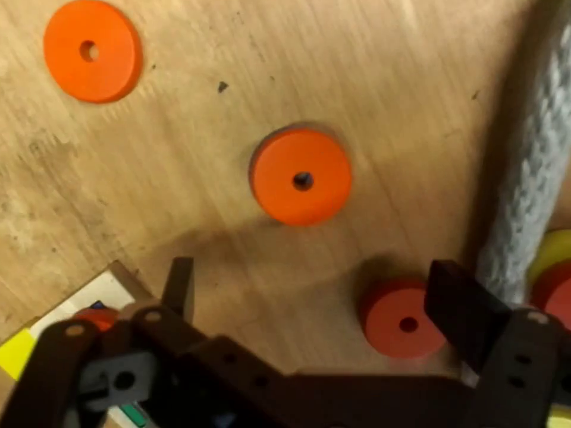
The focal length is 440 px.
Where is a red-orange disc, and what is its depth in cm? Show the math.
Location: (301, 177)
Edges: (250, 176), (351, 176)
Size in the image = 351 - 250 = 101 px
Real size ~ 3.6 cm
Distance from the camera = focal length * real size / size in the image = 440 * 3.6 / 101 = 15.7 cm
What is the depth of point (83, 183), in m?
0.189
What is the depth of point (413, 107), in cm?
16.6
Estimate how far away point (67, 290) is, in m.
0.207
